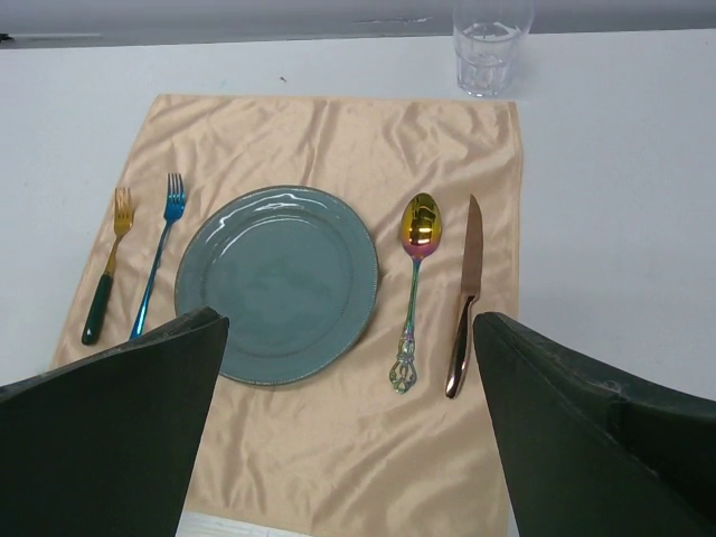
What is the depth value of the large white dinner table at <627, 224>? -> 45.2 centimetres
What is the depth value of the iridescent spoon at <412, 291>? -> 45.3 centimetres
What is the depth value of the round grey-blue ceramic plate at <276, 282>? -> 47.3 centimetres
What is the depth value of the copper-toned knife at <464, 297>? -> 44.4 centimetres
What is the depth value of the surface at <47, 497>? -> 6.6 centimetres
What is the depth value of the surface at <396, 173>? -> 51.2 centimetres
Estimate the distance that separates the iridescent spoon at <412, 291> and the round grey-blue ceramic plate at <276, 282>. -> 14.5 centimetres
